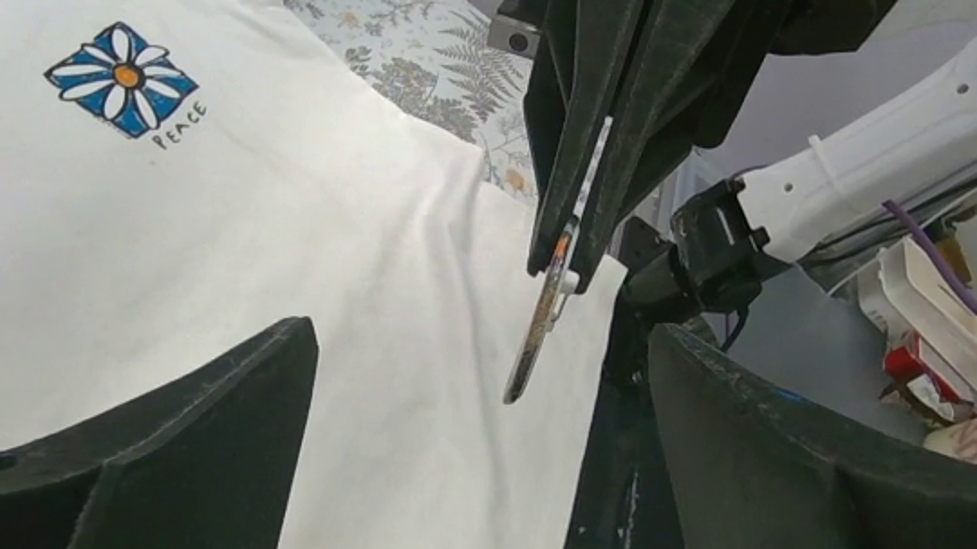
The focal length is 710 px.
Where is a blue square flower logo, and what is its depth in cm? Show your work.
Pixel: (121, 76)
Opposite edges: (88, 43), (158, 126)
Size in pixels = sqrt((158 - 88)^2 + (126 - 43)^2) = 109 px
True size: about 7.4 cm
Depth = focal length * true size / size in pixels = 710 * 7.4 / 109 = 48.2 cm
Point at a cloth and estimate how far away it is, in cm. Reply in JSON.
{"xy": [141, 130], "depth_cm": 45.2}
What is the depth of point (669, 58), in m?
0.154
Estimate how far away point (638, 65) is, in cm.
15.5
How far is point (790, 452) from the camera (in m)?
0.081
